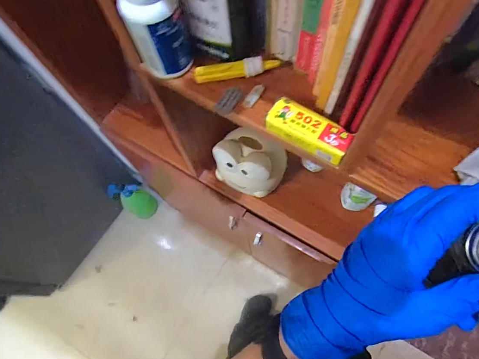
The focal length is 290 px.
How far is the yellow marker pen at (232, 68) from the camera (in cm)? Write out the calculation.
Edges: (193, 77), (282, 61)
True size parallel to the image plane ≈ 11.6 cm
Apparent size = √((282 - 193)² + (77 - 61)²) = 90 px
Distance from the camera = focal length · true size / apparent size = 290 · 11.6 / 90 = 37.4 cm
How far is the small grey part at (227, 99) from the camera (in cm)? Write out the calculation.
Edges: (239, 88), (218, 114)
True size parallel to the image plane ≈ 4.3 cm
Apparent size = √((239 - 218)² + (114 - 88)²) = 33 px
Distance from the camera = focal length · true size / apparent size = 290 · 4.3 / 33 = 37.8 cm
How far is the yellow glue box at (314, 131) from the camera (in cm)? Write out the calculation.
Edges: (269, 110), (346, 151)
True size parallel to the image plane ≈ 10.3 cm
Apparent size = √((346 - 269)² + (151 - 110)²) = 87 px
Distance from the camera = focal length · true size / apparent size = 290 · 10.3 / 87 = 34.3 cm
